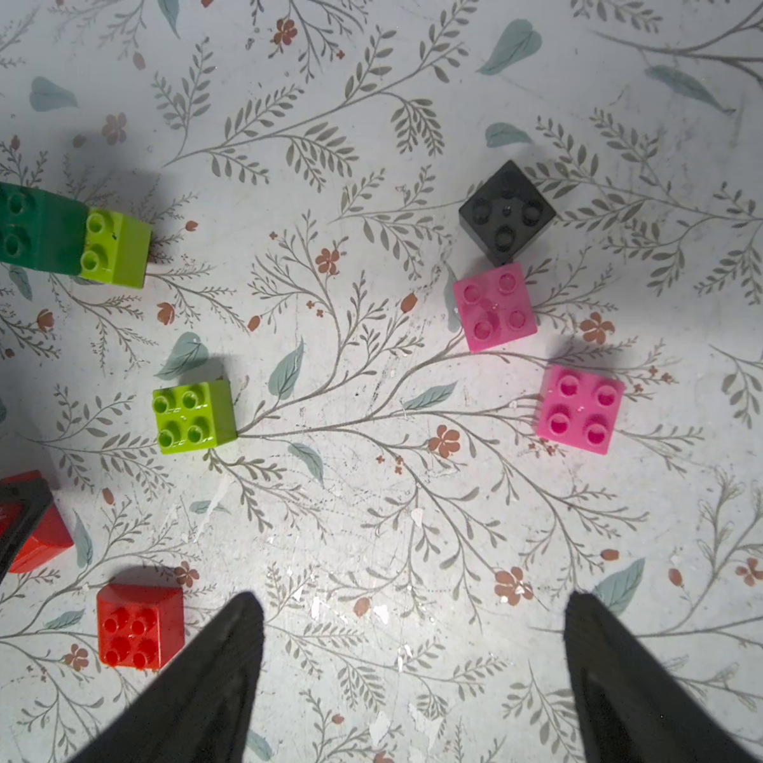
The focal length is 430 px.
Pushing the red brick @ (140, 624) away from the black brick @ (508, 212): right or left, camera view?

Left

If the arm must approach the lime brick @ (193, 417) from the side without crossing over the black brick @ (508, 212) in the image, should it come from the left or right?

Left

